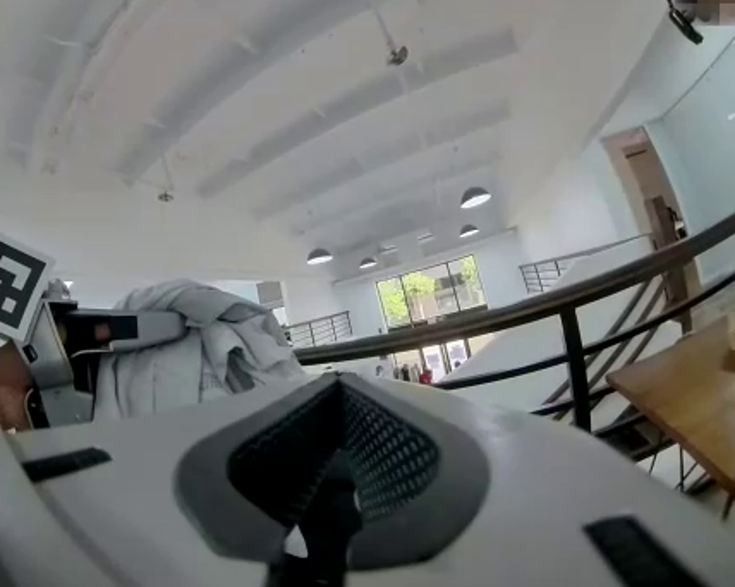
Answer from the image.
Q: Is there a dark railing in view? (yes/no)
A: yes
